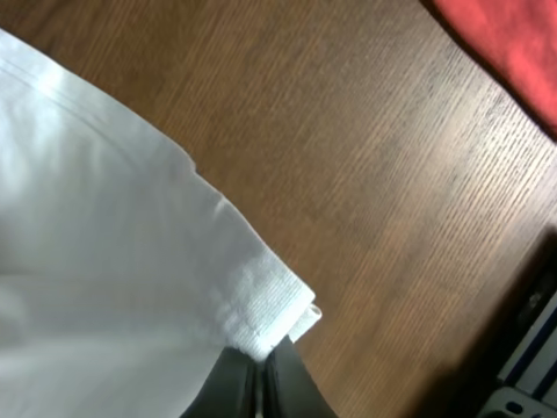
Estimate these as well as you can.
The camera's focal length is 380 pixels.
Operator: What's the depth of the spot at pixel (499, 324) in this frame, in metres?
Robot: Somewhere near 0.247 m.
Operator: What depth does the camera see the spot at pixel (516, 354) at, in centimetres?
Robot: Close to 22.9 cm.
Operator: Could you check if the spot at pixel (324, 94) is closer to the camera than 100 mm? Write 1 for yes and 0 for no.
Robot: 0
